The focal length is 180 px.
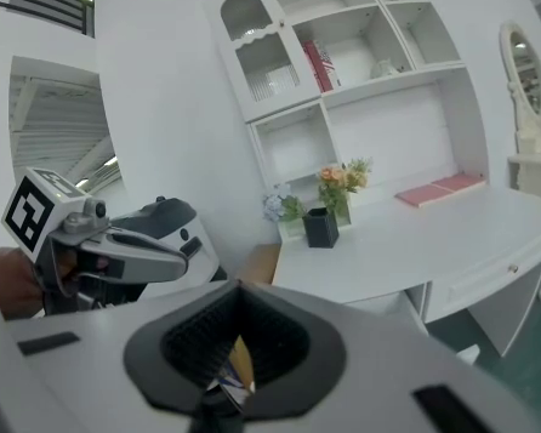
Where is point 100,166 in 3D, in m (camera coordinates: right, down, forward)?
(-3.844, -1.044, 3.012)

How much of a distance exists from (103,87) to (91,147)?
2539 mm

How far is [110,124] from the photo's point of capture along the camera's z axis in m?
1.002

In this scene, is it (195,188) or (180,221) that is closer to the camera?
(180,221)

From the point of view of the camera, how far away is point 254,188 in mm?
960

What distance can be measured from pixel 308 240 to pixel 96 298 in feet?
1.992

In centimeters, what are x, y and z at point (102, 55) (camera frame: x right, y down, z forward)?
(-140.9, -135.7, 80.4)

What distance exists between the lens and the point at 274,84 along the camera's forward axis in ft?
1.914

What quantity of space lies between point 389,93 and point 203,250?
1177mm

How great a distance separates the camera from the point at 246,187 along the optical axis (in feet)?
3.165

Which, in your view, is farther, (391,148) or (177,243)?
(391,148)

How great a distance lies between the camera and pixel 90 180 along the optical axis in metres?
3.292

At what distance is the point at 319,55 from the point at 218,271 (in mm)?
1100

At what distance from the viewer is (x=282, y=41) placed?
508mm

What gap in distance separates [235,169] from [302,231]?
1.563ft

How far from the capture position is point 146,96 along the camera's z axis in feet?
2.900

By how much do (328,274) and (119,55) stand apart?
75.64 inches

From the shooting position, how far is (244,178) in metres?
0.952

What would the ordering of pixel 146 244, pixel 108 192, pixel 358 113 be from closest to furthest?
1. pixel 146 244
2. pixel 358 113
3. pixel 108 192

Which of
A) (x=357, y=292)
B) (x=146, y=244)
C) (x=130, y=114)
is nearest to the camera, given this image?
(x=146, y=244)

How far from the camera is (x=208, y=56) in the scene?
0.753m

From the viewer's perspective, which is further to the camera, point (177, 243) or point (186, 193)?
point (186, 193)

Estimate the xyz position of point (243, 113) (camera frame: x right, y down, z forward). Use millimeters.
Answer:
(-98, -390, 621)
